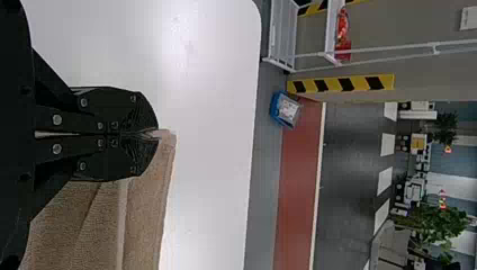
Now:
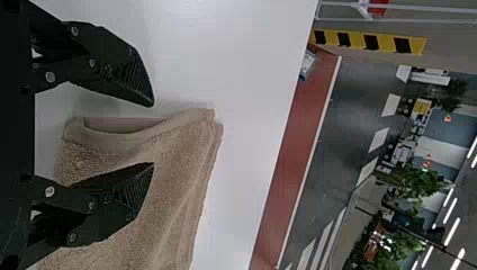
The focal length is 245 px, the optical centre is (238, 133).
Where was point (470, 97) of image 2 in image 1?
[462, 127]
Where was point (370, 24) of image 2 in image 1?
[341, 68]
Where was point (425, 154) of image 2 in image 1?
[438, 190]
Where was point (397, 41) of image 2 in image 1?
[369, 79]
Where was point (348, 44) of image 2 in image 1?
[325, 89]
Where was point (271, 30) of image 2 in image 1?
[217, 59]
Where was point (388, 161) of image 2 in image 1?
[401, 202]
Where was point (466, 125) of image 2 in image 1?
[469, 155]
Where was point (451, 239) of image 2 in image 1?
out of view
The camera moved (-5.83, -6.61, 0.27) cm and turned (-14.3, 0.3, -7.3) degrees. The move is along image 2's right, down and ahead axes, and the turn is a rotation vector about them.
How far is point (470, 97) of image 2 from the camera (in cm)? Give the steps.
Match in image 1: (462, 127)
Lens distortion: small
With the camera's turn undone = (462, 127) rotated by (14.3, -0.3, 7.3) degrees = (468, 94)
Parallax in y = 94 − 97 = -3 px, too small to triangulate
Depth ≈ 1072.2 cm
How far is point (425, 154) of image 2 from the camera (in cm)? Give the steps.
Match in image 1: (438, 190)
Lens distortion: small
With the camera's turn undone = (438, 190) rotated by (14.3, -0.3, 7.3) degrees = (424, 152)
Parallax in y = 152 − 154 = -2 px, too small to triangulate
Depth ≈ 1245.0 cm
